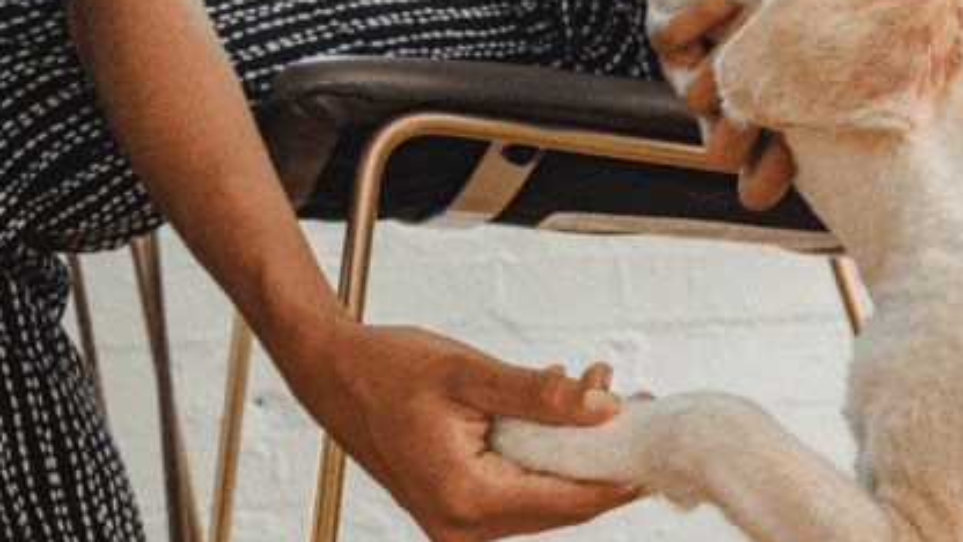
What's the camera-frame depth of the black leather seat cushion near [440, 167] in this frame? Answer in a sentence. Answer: It's about 109.3 cm away.
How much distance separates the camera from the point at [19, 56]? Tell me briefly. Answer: Somewhere near 105.4 cm.
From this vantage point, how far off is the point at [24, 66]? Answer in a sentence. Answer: It's roughly 105.2 cm from the lens.
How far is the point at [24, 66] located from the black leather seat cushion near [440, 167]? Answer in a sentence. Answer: That's roughly 18.3 cm.
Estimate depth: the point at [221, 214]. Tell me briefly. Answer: Estimated at 98.7 cm.
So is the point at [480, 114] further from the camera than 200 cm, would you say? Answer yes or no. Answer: No.
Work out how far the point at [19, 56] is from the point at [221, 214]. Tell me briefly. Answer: Straight line: 14.0 cm.
